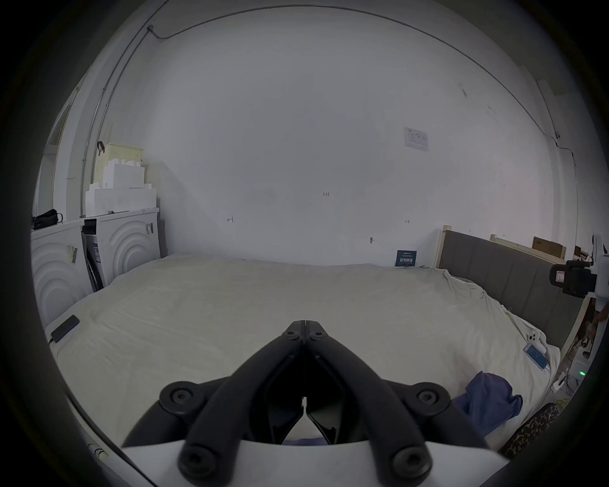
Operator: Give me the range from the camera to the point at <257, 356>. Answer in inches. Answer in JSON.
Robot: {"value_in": 2.7}
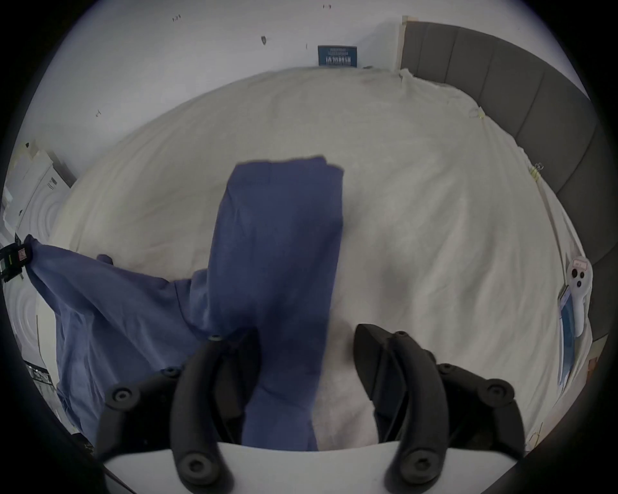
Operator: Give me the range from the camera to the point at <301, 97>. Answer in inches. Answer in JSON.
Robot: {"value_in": 10.5}
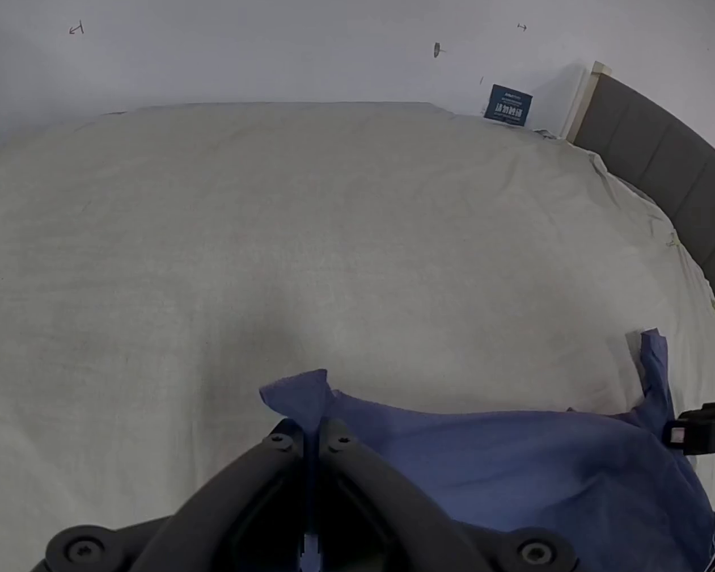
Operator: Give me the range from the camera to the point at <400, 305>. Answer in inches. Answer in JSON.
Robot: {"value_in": 12.4}
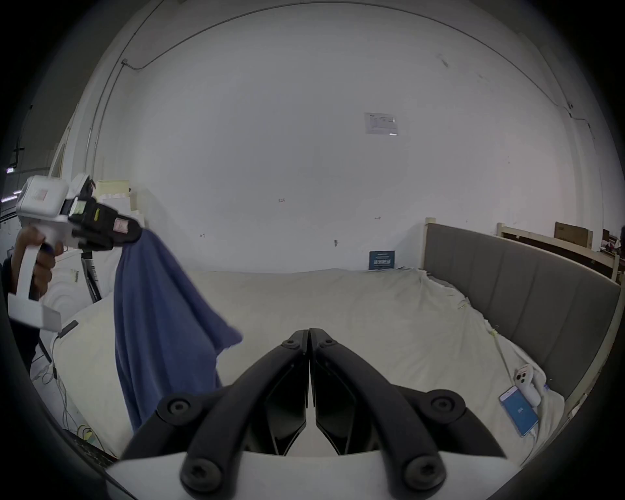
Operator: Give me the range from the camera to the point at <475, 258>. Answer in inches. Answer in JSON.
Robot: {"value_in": 22.1}
